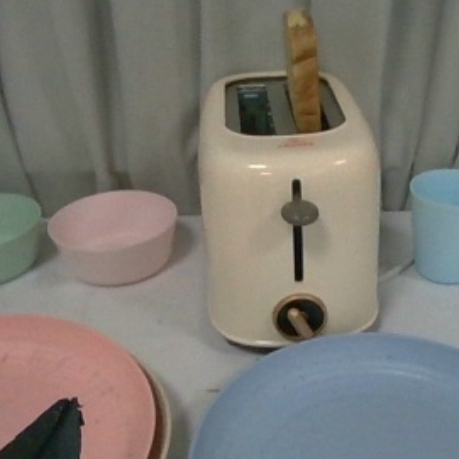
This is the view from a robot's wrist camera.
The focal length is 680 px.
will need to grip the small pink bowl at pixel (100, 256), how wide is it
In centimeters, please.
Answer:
11.0 cm
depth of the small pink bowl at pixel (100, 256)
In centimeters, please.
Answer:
59.6 cm
